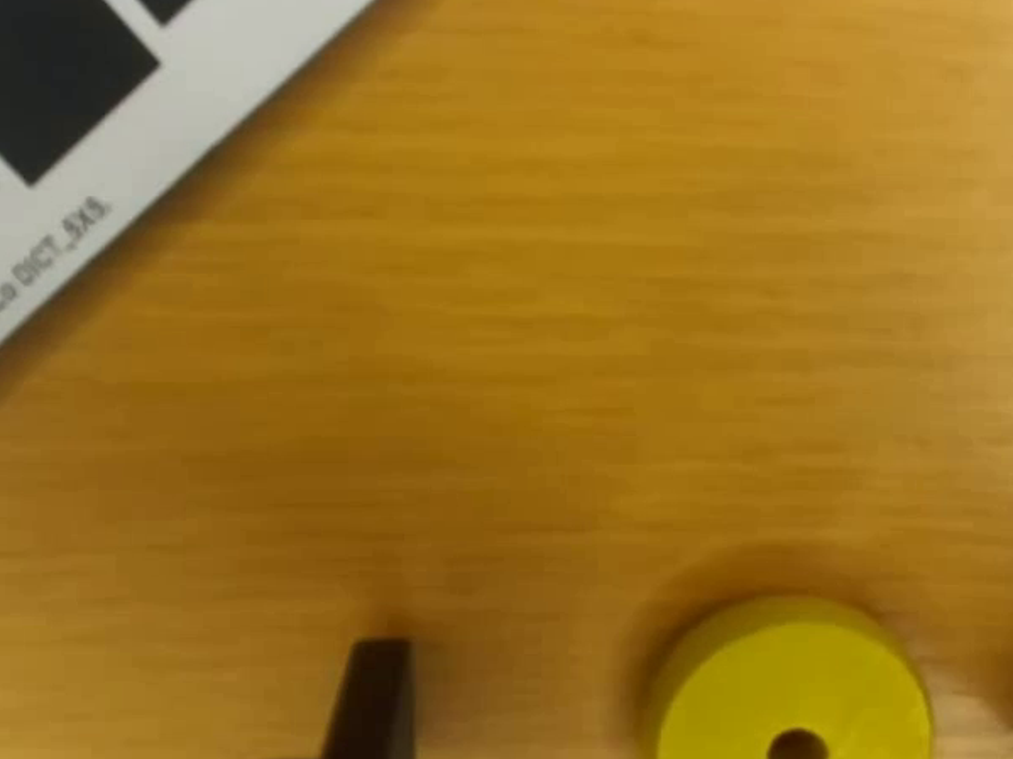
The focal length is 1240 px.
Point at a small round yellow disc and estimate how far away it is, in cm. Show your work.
Location: (739, 753)
Edges: (646, 734), (932, 734)
Size in the image = 932 - 646 = 286 px
Physical size ~ 3.6 cm
Depth = focal length * physical size / size in the image = 1240 * 3.6 / 286 = 15.6 cm
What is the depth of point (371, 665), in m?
0.146
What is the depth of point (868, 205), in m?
0.148
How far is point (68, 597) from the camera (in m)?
0.158
